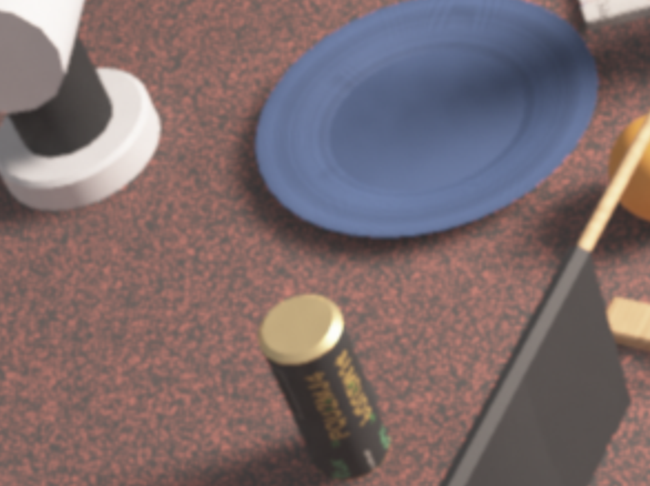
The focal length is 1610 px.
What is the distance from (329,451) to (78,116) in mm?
399

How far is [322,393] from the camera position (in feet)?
3.22

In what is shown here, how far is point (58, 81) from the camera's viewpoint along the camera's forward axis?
1.21 metres

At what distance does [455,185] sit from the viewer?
1201mm

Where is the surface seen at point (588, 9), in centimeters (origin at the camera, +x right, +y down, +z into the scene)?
(20.5, -18.2, 128.5)

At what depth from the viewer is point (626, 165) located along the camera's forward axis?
825 millimetres

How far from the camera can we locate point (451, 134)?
1.24m

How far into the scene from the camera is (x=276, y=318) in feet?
3.22

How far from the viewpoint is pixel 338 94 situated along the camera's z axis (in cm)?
130.5

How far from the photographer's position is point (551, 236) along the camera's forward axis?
1150mm

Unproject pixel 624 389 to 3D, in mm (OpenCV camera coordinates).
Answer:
(158, 78, 864)
